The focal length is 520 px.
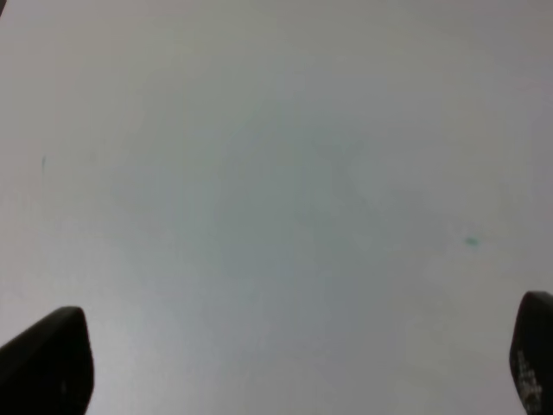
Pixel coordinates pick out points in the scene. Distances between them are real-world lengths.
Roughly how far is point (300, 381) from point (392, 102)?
264mm

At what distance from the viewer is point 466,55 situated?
514 mm

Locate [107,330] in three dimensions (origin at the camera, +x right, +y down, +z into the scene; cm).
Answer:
(-11.6, 8.7, 36.5)

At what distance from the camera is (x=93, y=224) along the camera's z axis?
408 mm

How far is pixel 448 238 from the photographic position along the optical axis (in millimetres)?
409

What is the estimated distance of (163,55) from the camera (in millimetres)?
506

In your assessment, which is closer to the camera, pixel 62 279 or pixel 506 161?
pixel 62 279

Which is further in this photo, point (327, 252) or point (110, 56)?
point (110, 56)

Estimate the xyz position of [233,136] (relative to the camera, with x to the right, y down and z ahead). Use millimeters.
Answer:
(-36, -60, 457)

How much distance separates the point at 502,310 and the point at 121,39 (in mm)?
415

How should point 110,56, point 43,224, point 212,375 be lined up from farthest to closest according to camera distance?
1. point 110,56
2. point 43,224
3. point 212,375

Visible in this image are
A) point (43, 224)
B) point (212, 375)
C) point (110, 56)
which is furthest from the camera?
point (110, 56)

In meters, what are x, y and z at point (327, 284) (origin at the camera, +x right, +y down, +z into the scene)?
(0.039, 0.058, 0.386)

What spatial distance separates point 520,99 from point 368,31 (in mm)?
158

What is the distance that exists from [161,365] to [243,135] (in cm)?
20.3

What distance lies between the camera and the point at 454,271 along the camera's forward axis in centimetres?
39.4

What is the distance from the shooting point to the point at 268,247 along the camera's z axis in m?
0.401

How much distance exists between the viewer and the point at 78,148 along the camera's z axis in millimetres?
446

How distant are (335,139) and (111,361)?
251 millimetres

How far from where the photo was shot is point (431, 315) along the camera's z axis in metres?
0.376

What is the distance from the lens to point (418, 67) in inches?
19.85

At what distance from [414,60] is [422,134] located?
9.1cm

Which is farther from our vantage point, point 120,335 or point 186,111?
point 186,111
